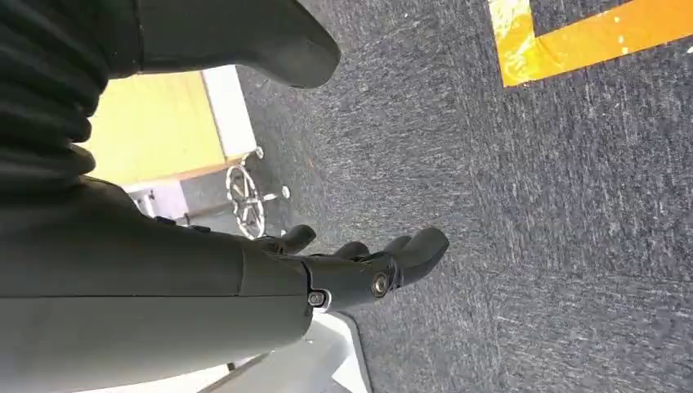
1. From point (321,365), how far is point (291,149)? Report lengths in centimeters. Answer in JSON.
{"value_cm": 70.9}
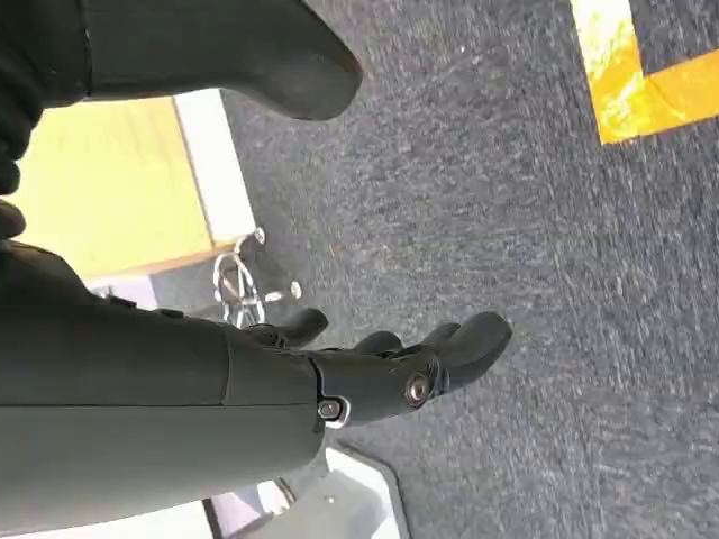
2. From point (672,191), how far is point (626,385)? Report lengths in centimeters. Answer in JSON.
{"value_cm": 25.8}
